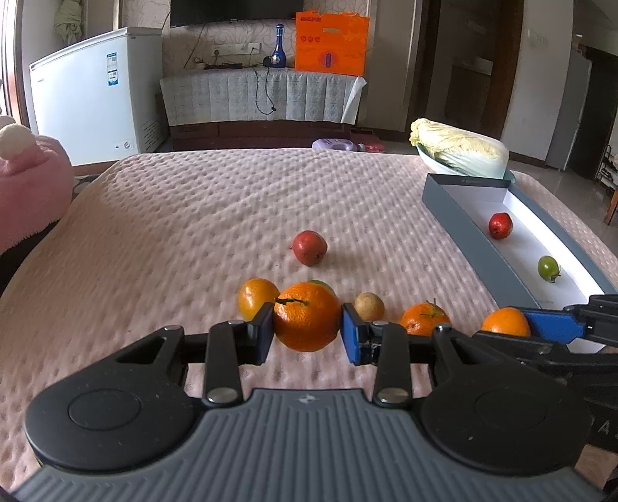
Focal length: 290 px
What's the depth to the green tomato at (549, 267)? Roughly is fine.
247 mm
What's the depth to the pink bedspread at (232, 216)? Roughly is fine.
323 mm
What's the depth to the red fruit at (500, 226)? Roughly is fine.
304 mm
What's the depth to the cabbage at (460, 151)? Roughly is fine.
446 mm
